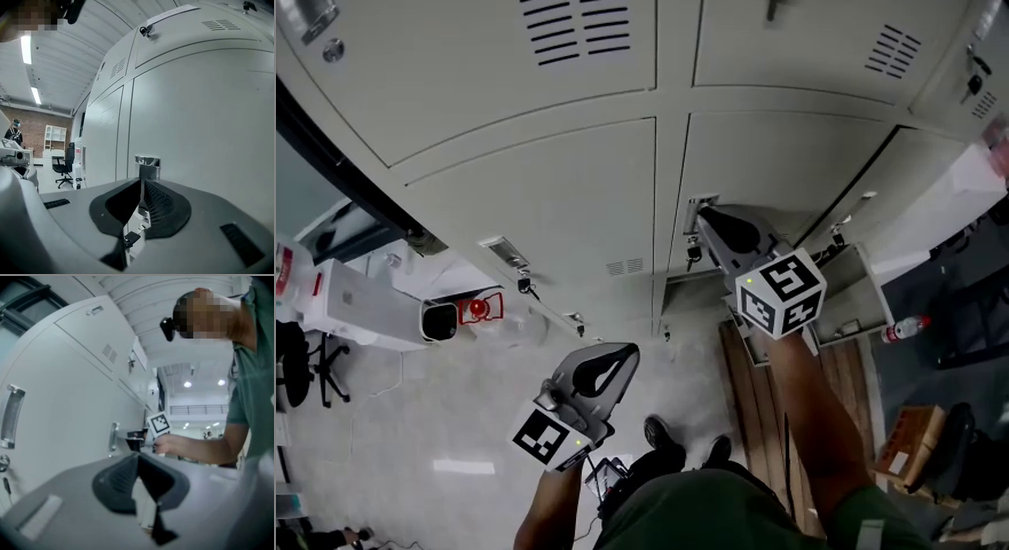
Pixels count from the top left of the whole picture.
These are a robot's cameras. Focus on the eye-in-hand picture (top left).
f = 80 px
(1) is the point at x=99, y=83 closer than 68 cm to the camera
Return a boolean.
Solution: true
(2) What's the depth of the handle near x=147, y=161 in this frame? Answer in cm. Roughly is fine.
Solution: roughly 11 cm
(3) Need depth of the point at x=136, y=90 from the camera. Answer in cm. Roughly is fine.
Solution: roughly 13 cm
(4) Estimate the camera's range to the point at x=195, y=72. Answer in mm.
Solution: roughly 68 mm
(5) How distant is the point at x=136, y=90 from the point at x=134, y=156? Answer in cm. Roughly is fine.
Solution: roughly 11 cm
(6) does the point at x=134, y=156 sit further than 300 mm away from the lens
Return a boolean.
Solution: false
